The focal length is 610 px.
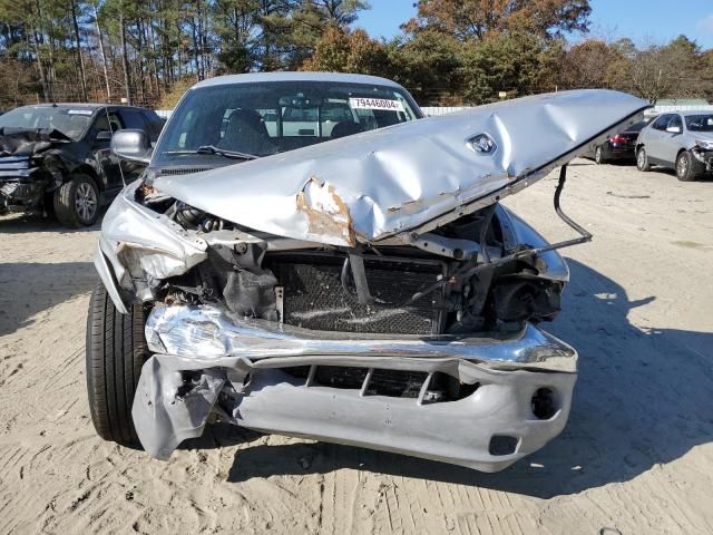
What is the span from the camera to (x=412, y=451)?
7.90 feet

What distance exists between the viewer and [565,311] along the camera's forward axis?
5.11 metres

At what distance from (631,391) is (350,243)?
2.55 m

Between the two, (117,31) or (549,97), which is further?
(117,31)

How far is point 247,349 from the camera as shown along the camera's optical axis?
240cm

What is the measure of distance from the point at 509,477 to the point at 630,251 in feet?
17.1

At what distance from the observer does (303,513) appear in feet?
8.70

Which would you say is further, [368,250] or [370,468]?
[370,468]

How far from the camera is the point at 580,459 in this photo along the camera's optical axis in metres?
3.08

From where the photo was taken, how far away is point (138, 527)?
2545mm

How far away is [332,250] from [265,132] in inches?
65.3

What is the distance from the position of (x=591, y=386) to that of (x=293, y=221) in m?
2.53

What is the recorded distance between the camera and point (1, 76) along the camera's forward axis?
120ft

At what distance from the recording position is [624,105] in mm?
2568

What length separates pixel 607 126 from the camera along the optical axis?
2436mm

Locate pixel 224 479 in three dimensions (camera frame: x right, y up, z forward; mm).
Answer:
(-622, -999, 2871)

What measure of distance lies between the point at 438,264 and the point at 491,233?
1.73 ft

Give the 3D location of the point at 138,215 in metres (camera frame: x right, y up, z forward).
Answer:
(-0.95, 0.23, 2.65)

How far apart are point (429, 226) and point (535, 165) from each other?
19.8 inches

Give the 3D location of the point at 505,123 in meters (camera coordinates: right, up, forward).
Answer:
(0.61, 0.59, 2.51)

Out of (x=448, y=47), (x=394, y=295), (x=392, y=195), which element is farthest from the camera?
(x=448, y=47)

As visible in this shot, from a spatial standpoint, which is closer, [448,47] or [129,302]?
[129,302]

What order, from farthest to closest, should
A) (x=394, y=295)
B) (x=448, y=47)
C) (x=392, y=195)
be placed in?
(x=448, y=47) → (x=394, y=295) → (x=392, y=195)
